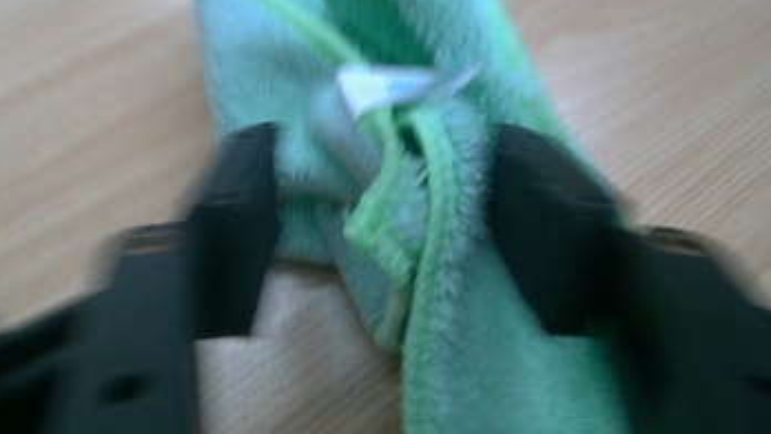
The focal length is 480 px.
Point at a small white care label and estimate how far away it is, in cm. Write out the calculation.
Location: (379, 85)
Opposite edges: (342, 91), (457, 91)
Size in the image = 457 - 342 = 115 px
Real size ≈ 2.8 cm
Distance = focal length × real size / size in the image = 480 × 2.8 / 115 = 11.7 cm
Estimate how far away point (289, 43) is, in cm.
13.5
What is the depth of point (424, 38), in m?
0.121
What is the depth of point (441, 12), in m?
0.117
